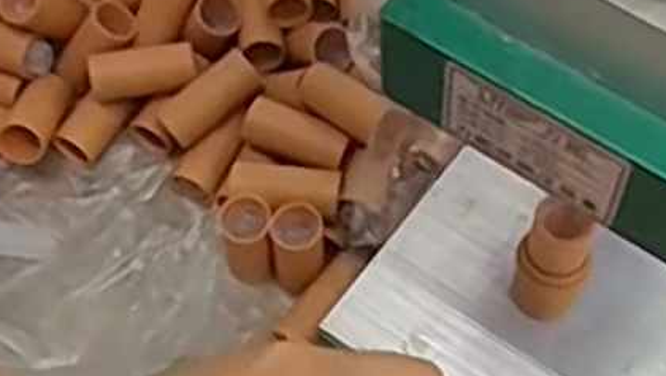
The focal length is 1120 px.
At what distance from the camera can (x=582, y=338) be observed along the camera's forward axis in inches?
16.15

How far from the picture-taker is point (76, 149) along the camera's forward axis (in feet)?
1.641

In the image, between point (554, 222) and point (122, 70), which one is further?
point (122, 70)

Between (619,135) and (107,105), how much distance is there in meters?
0.305

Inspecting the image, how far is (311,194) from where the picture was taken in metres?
0.456

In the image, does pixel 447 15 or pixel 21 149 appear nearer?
pixel 447 15

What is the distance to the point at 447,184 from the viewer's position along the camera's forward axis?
0.442m

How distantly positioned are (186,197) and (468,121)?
9.53 inches

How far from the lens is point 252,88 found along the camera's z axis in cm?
49.1

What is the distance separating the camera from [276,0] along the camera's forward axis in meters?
0.488

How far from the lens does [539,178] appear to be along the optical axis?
10.78 inches

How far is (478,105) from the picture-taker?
10.62 inches

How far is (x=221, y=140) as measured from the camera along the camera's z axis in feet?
1.613

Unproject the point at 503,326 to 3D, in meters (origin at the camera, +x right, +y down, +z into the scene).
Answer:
(0.063, 0.051, 0.417)

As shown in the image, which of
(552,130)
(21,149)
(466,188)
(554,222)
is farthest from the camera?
(21,149)

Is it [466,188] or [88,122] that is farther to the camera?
[88,122]

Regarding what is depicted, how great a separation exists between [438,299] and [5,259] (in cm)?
19.2

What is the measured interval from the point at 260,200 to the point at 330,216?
30 millimetres

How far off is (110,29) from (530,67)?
11.24 inches

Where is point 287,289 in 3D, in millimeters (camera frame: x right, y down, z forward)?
(-19, 43, 474)

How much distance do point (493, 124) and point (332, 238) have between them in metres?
0.200

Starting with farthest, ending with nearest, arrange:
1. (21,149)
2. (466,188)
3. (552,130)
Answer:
(21,149) > (466,188) > (552,130)

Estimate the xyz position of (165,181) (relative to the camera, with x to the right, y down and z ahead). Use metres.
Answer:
(-0.074, -0.003, 0.502)
